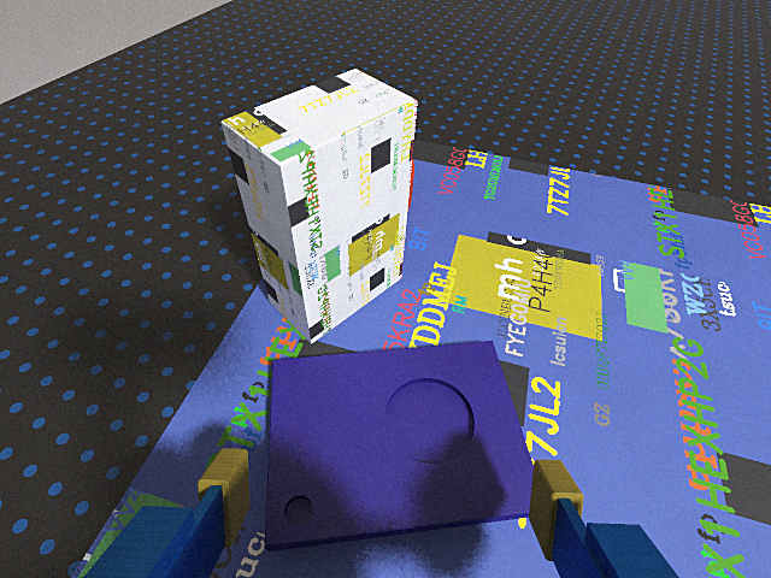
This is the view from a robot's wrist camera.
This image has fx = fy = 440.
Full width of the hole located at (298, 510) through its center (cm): 1.1
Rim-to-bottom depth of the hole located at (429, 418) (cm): 0.4
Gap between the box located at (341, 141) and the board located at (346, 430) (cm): 1.3
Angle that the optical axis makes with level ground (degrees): 50
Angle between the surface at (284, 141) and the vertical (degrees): 90
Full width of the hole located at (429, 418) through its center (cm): 4.0
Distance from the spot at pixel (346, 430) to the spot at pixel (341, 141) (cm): 12.0
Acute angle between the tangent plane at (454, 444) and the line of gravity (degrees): 90
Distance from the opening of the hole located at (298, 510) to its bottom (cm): 0.4
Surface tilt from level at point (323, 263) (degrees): 90
